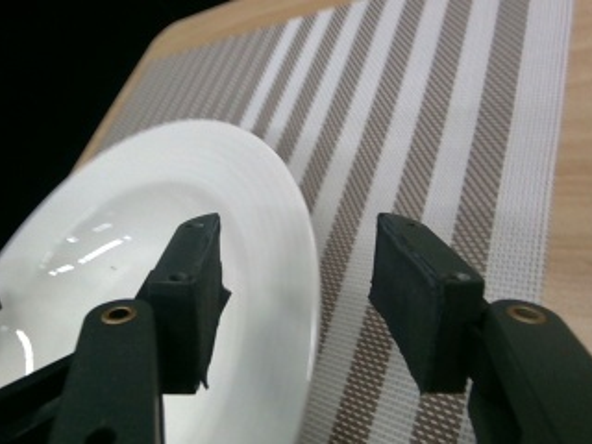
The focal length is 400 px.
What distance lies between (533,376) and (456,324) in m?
0.017

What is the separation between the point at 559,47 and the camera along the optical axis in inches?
6.11

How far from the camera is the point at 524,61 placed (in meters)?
0.159

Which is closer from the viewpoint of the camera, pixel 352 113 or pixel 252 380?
pixel 252 380

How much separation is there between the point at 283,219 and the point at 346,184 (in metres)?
0.050

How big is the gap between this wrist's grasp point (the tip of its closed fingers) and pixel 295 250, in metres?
0.007

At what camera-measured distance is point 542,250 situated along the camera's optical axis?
0.123m

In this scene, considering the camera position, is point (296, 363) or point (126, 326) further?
point (296, 363)

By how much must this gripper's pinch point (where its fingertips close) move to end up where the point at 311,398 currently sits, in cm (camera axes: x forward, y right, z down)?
(1.9, 0.5, 5.1)

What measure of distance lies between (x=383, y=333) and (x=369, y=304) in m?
0.011

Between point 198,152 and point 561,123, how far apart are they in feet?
0.439

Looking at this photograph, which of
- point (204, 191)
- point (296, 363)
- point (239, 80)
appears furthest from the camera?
point (239, 80)

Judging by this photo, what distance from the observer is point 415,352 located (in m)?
0.083

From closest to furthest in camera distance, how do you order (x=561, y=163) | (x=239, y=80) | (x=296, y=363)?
(x=296, y=363)
(x=561, y=163)
(x=239, y=80)

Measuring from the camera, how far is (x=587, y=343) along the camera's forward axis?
0.351 feet

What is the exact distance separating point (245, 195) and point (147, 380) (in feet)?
0.318

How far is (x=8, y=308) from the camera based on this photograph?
0.197 meters

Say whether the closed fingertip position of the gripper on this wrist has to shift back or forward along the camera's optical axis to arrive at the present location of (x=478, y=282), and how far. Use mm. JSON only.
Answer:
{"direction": "back", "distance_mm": 41}

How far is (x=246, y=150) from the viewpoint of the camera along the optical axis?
0.505 feet

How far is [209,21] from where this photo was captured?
32.1 cm

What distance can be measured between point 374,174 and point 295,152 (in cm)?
4.6

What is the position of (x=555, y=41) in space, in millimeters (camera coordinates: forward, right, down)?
(157, 96, -67)

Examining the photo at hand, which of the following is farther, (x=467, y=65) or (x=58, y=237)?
(x=58, y=237)

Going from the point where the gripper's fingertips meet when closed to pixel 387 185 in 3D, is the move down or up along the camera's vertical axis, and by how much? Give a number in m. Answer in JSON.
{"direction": "up", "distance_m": 0.020}

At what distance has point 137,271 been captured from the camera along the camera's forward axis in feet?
0.641

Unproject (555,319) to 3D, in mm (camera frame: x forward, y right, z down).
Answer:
(70, 43, 16)

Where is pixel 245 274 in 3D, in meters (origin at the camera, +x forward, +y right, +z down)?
(0.131, -0.017, 0.017)
